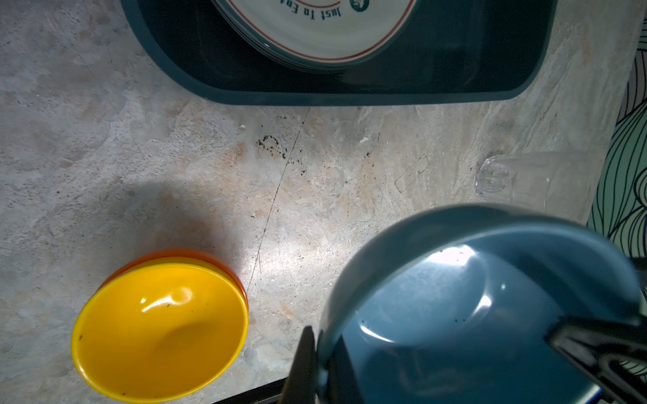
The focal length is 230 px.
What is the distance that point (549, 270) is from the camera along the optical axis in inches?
3.58

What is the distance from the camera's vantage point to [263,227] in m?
0.246

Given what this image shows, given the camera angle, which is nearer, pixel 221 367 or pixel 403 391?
pixel 403 391

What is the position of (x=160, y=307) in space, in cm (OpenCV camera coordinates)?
(-14.6, 8.6, 21.0)

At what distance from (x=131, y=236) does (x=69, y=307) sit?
0.081 meters

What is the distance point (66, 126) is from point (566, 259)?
0.309 metres

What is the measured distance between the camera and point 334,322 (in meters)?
0.074

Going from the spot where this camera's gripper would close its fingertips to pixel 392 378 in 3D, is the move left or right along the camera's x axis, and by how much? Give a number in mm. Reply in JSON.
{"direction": "right", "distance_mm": 38}

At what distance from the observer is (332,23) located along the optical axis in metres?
0.191

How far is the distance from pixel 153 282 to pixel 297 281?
14.3cm

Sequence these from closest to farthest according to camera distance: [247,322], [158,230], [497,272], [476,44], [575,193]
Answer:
[497,272]
[247,322]
[158,230]
[476,44]
[575,193]

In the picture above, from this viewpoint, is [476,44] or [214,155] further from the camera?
[476,44]

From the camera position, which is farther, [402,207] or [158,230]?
[402,207]

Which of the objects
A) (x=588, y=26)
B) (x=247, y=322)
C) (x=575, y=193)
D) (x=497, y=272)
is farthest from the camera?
(x=575, y=193)

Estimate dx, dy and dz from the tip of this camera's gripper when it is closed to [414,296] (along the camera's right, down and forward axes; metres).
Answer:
(0.048, -0.010, 0.017)

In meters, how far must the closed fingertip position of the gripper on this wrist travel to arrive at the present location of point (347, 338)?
0.020

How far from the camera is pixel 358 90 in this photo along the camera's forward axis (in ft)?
0.785

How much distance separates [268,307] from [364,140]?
0.707 ft

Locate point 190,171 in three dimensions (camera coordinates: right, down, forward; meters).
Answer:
(-0.119, -0.031, 0.211)

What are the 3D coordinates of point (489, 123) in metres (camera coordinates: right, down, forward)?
(0.241, -0.111, 0.319)

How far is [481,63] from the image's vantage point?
0.271 meters

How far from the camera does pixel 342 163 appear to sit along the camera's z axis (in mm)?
260

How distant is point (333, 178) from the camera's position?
26.0 cm

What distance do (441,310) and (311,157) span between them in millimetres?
178

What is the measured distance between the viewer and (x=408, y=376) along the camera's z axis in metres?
0.117

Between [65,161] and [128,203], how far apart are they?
5.0cm

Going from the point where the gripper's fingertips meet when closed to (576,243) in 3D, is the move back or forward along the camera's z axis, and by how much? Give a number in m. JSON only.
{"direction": "back", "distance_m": 0.023}
